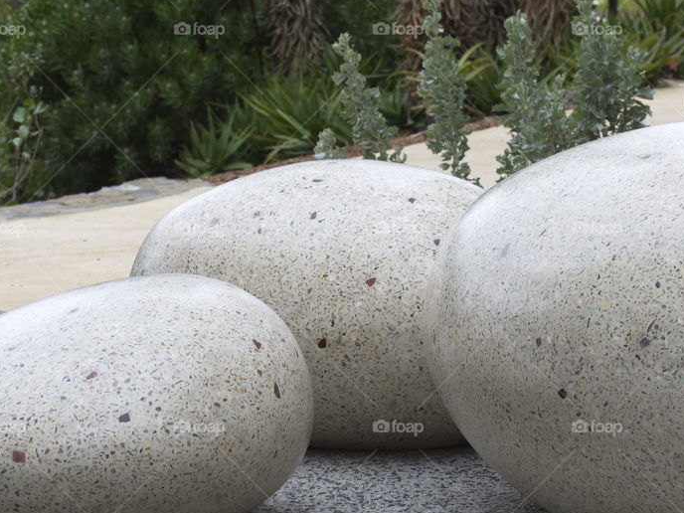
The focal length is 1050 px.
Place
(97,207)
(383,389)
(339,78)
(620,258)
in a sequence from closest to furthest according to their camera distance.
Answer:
(620,258) → (383,389) → (339,78) → (97,207)

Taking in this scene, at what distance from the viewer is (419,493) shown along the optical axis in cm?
350

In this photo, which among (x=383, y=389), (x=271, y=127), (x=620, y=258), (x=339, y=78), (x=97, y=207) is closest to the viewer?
(x=620, y=258)

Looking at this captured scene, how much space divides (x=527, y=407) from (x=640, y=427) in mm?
338

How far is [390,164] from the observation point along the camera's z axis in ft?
14.5

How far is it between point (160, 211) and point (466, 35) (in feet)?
18.4

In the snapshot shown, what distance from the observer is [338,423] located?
396 centimetres

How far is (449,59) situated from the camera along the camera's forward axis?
6.33 meters

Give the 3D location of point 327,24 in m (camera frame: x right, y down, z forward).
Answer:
(-0.24, -3.84, 17.33)

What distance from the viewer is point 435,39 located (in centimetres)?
603

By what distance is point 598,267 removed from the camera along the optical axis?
2728mm

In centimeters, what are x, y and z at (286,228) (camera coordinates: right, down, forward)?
(-21, -11, 400)

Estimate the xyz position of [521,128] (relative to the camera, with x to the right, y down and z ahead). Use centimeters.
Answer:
(99, -71, 576)

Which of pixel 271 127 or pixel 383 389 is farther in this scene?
pixel 271 127

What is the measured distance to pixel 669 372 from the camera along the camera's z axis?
2.58 metres

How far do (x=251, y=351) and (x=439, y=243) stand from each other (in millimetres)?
1108

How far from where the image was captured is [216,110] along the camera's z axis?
16702 millimetres

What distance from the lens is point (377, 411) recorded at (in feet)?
12.8

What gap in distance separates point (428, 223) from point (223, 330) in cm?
117

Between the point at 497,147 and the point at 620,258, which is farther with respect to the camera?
the point at 497,147

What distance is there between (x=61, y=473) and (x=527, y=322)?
4.29ft

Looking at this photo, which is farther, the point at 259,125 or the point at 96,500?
the point at 259,125

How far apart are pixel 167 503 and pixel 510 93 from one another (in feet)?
11.9
